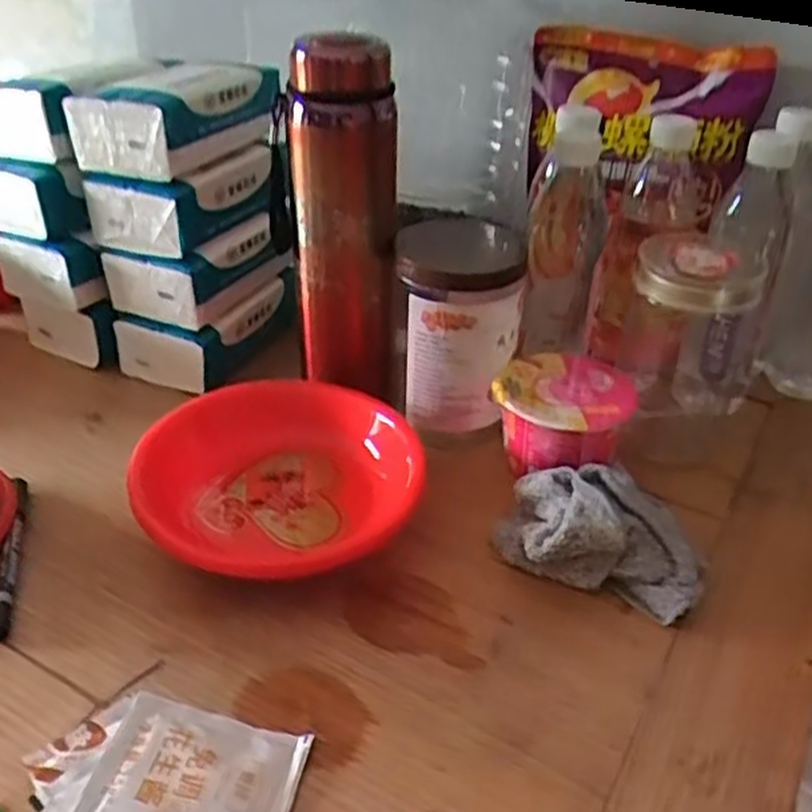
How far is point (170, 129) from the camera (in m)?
0.615
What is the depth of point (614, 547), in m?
0.511
